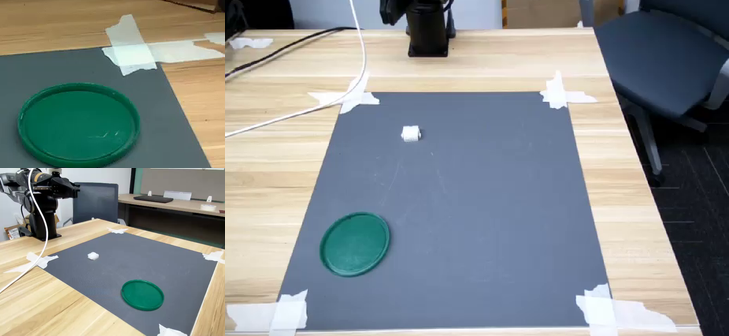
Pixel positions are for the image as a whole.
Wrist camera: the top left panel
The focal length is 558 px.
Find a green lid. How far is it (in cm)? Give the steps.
Location: (77, 127)
Opposite edges: (17, 126), (139, 126)
Size in pixels = 139 - 17 = 122 px
Real size ≈ 8.7 cm
Depth = focal length · real size / size in pixels = 558 · 8.7 / 122 = 39.8 cm
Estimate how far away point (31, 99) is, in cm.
42.3
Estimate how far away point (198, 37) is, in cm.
50.5
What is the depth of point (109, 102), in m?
0.422
